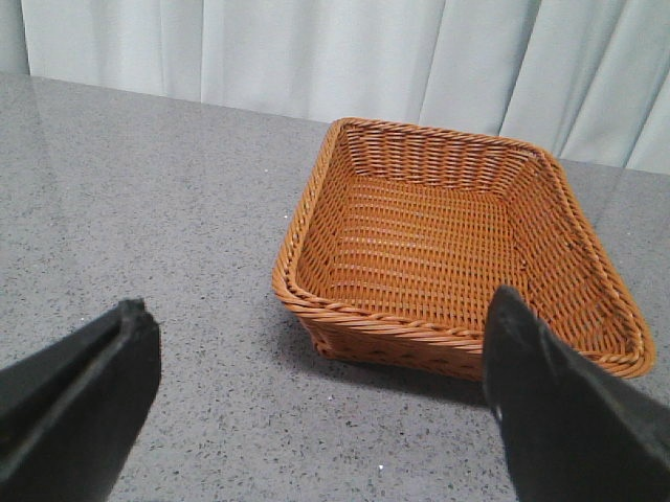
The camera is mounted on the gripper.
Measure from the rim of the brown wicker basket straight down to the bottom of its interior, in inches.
2 inches

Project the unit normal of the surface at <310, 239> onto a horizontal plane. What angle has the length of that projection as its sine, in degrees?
65 deg

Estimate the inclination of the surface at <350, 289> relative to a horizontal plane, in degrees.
1 deg

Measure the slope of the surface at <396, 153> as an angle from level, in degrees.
72 deg

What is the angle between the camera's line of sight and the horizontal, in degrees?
35 deg

